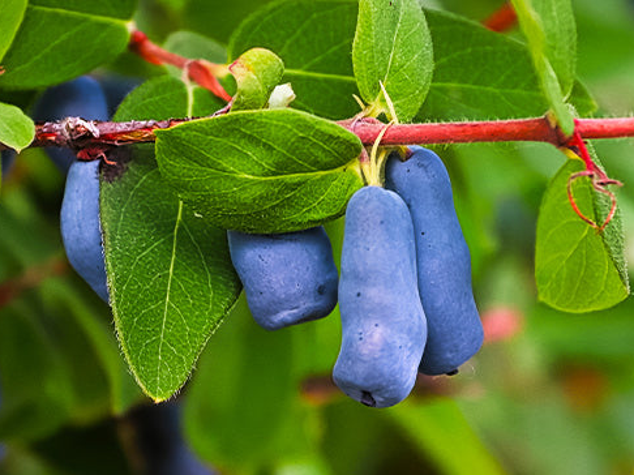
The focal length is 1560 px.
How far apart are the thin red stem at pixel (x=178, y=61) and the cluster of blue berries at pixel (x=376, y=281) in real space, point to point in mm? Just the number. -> 48
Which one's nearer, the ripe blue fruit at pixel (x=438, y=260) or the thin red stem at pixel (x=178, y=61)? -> ripe blue fruit
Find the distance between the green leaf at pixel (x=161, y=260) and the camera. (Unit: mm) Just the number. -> 156
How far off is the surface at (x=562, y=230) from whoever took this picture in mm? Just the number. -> 160
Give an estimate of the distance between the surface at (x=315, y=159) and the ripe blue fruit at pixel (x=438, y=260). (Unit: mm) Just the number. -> 15
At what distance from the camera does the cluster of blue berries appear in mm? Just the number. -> 143
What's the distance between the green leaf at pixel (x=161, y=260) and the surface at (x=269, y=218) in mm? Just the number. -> 13
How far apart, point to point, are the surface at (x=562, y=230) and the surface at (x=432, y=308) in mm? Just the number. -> 19
